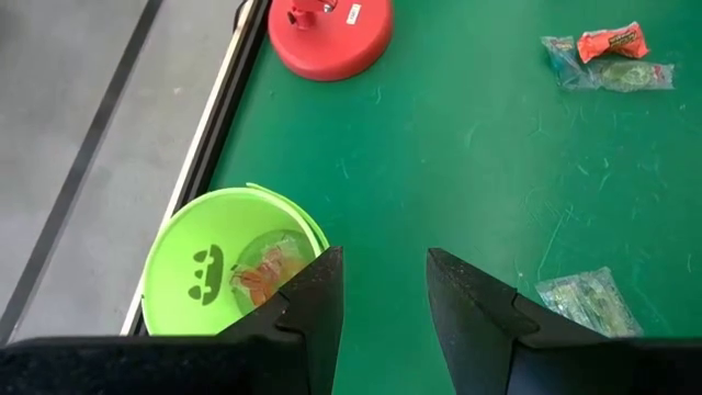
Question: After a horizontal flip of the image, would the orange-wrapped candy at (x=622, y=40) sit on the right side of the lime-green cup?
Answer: no

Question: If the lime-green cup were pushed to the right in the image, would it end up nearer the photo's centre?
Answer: yes

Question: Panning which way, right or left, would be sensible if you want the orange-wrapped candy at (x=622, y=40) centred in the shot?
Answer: right

